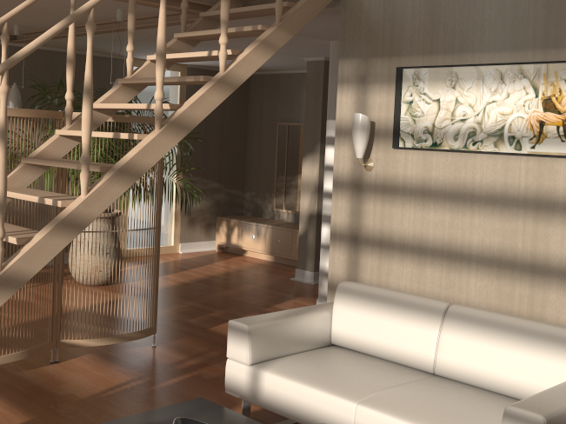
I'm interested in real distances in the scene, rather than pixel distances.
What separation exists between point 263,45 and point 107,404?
2227 mm

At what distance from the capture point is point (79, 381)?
4763mm

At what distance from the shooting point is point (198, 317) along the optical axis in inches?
257

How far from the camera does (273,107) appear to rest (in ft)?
33.2

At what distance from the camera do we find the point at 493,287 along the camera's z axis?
421 cm

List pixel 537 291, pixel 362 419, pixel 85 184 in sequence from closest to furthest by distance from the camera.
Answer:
pixel 362 419 → pixel 85 184 → pixel 537 291

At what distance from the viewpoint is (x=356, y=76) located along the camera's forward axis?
15.8 feet

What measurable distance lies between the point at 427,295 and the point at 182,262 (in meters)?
5.09

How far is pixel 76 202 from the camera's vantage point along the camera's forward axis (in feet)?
12.3

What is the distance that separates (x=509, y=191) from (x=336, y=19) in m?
2.01

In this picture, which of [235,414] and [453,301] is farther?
[453,301]

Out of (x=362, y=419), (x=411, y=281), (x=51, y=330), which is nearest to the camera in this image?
(x=362, y=419)

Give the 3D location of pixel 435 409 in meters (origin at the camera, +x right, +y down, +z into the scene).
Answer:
(0.66, 0.85, 3.39)

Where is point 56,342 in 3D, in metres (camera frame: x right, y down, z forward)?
(-1.48, 0.85, 5.11)

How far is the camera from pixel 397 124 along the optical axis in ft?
15.1

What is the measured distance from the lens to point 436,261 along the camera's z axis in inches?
176

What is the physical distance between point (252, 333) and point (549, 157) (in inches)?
69.6

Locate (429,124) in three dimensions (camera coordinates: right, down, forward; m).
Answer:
(0.85, -0.51, 4.43)

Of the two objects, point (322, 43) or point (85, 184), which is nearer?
point (85, 184)

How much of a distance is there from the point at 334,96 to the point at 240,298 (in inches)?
83.7

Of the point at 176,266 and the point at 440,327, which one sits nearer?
the point at 440,327

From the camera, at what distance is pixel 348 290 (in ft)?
14.3

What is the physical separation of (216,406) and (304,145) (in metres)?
4.98
